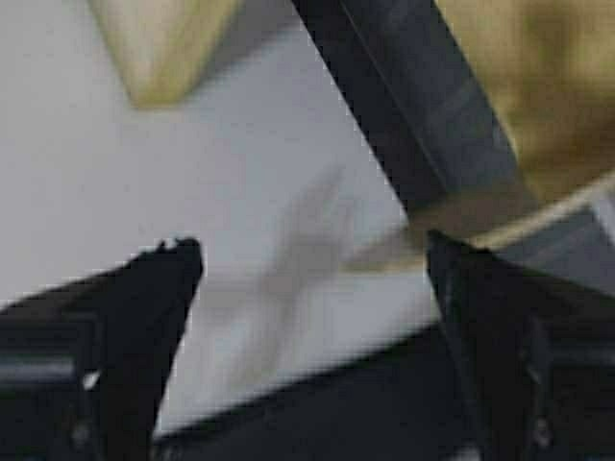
(1) Find the distance between the surface at (229, 65) and the camera. Give it in cm. Reply in plain English.
Solution: Somewhere near 119 cm.
(2) How far is the surface at (240, 185) from where the picture was taken? Give it in cm. Reply in plain English.
Solution: I'd say 105 cm.
(3) Compare the depth of the surface at (170, 176) and the surface at (318, 51); which is closer to the camera? Reply in plain English.
Solution: I'd say the surface at (170, 176).
(4) Is it the surface at (436, 47) or the surface at (96, 186) that's farther from the camera? Reply in plain English.
Solution: The surface at (436, 47) is farther.
